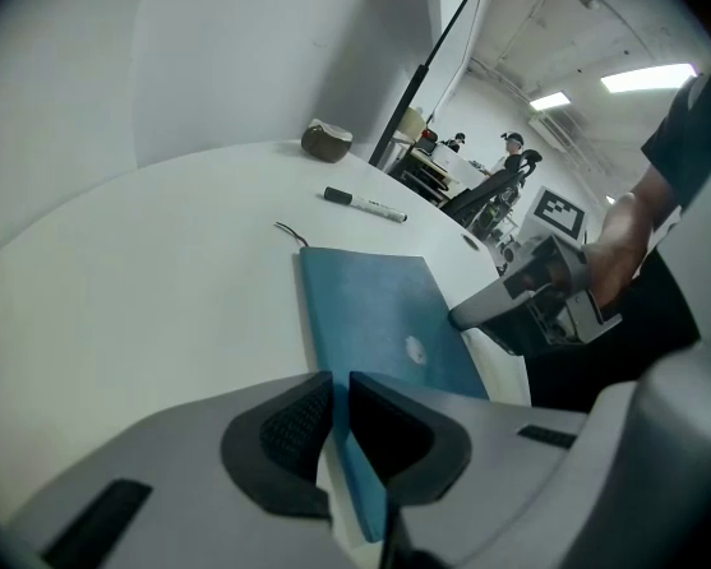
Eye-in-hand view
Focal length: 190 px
**Question:** What's the camera's distance to the notebook at pixel (379, 317)?
a: 15.6 cm
b: 4.4 cm
c: 8.3 cm
d: 29.2 cm
**Answer:** a

**Question:** What's the camera's distance to the spot at pixel (199, 124)?
a: 28.2 cm
b: 13.7 cm
c: 6.7 cm
d: 3.3 cm
**Answer:** a

**Question:** What's the camera's distance to the spot at pixel (172, 239)?
a: 12.1 cm
b: 26.0 cm
**Answer:** a

